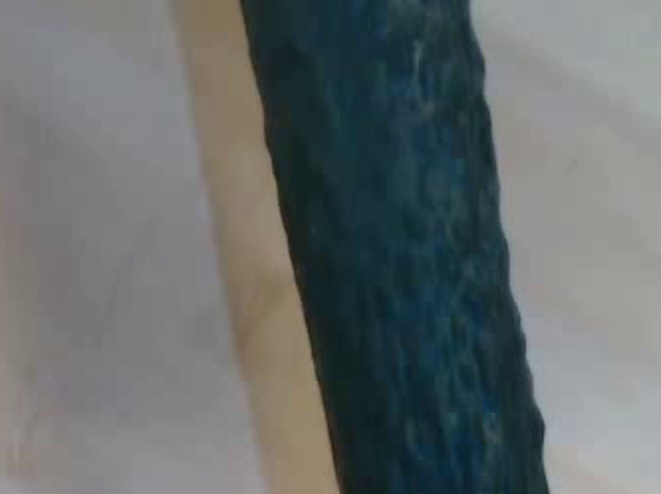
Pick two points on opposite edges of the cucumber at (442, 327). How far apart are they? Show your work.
Actual size ~ 2.8 cm
Opposite edges: (314, 353), (519, 313)
Apparent size = sqrt((519 - 314)**2 + (353 - 313)**2) = 209 px
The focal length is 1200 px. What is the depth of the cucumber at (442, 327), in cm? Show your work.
Depth = focal length * actual size / apparent size = 1200 * 2.8 / 209 = 16.1 cm
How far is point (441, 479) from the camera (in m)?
0.155
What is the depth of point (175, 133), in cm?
27.3
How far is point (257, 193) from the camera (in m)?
0.269
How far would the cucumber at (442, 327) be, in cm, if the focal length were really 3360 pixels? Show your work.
Depth = focal length * actual size / apparent size = 3360 * 2.8 / 209 = 45.0 cm
